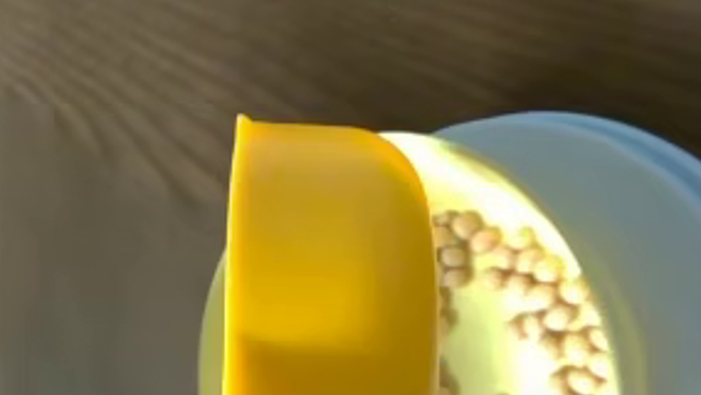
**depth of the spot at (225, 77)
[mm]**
roughly 373 millimetres

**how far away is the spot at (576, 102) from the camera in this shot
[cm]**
roughly 26.3 centimetres

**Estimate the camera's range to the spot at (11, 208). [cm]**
roughly 49.2 centimetres

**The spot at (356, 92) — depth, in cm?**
roughly 32.1 centimetres

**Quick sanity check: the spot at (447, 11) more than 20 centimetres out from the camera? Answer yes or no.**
yes

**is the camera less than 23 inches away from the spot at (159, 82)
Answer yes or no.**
yes

